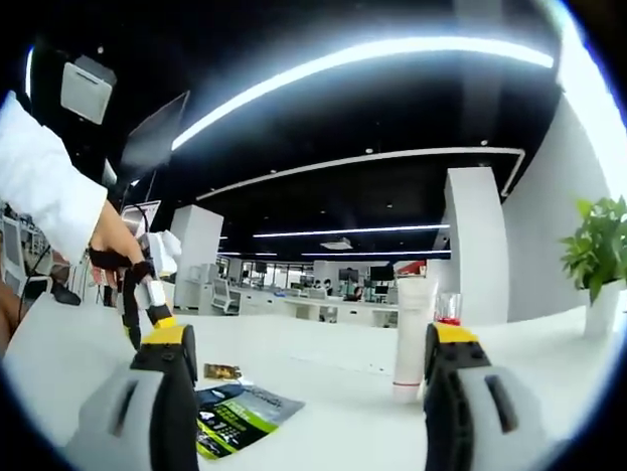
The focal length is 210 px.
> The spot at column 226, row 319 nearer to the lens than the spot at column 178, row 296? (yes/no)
yes
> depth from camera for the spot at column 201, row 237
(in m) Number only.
4.47
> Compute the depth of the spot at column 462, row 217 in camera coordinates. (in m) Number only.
2.23
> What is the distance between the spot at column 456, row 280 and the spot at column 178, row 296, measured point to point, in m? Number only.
5.02
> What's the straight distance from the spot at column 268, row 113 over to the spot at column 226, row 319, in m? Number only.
2.33
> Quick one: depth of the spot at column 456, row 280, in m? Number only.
2.26
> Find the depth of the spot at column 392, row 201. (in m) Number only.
3.70
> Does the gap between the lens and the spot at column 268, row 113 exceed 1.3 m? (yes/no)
yes
